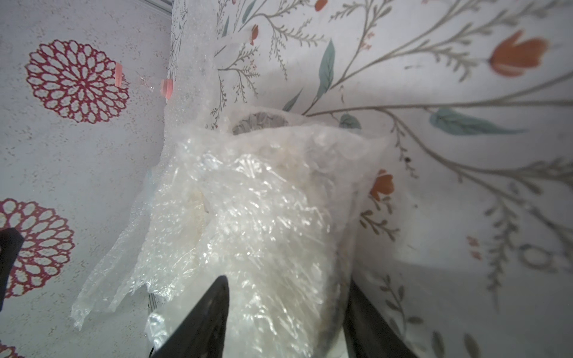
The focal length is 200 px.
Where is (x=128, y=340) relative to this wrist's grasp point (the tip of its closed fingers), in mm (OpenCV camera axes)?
(-463, 406, 496)

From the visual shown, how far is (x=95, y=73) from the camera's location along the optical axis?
483 millimetres

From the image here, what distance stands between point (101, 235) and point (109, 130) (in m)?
0.26

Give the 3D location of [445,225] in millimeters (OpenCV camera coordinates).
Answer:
(56, 16, 70)

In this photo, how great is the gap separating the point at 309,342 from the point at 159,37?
0.72 m

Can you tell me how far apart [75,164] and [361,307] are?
2.212 ft

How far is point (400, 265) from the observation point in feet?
0.26

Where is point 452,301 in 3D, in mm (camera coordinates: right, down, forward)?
(57, 40, 67)

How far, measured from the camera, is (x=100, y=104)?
1.623 feet

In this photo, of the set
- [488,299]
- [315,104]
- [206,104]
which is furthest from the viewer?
[206,104]

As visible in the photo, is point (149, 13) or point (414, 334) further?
point (149, 13)

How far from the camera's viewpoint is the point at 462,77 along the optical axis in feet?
0.22

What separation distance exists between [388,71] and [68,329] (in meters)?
0.83

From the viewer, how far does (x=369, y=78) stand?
0.09 metres

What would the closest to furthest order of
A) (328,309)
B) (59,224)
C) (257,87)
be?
1. (328,309)
2. (257,87)
3. (59,224)

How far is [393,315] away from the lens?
0.267 ft

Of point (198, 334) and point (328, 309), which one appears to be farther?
point (328, 309)

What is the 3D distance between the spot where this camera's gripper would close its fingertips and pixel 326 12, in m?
0.14

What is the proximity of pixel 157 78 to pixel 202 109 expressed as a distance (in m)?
0.40

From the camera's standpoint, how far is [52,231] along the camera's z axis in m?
0.47

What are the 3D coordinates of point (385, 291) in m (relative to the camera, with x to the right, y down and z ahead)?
(0.043, 0.046, 0.084)

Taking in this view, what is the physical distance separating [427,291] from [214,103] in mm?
257

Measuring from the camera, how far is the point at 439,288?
0.07 m

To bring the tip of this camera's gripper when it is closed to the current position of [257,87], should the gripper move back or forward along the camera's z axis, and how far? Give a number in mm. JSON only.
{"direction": "forward", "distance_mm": 75}

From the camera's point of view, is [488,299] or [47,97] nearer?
[488,299]

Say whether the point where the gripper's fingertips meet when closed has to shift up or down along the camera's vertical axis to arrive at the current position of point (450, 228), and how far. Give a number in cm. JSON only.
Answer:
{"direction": "up", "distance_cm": 3.4}

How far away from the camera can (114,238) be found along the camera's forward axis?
1.779 feet
